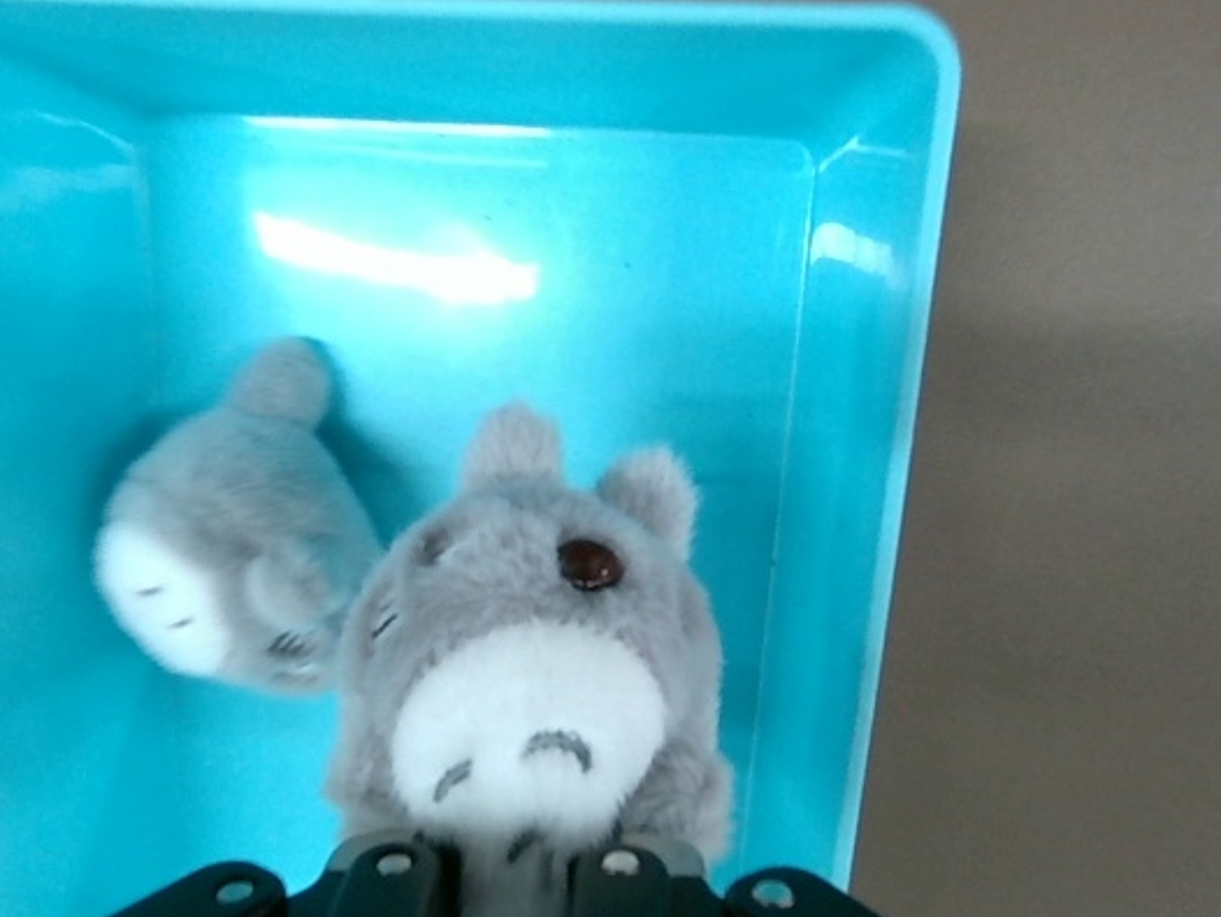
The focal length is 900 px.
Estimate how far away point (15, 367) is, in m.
0.25
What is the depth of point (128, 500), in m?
0.25
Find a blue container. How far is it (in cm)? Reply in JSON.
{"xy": [648, 219], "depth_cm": 28.6}
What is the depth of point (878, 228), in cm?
22.1
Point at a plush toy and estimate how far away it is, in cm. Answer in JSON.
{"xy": [235, 556], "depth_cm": 23.6}
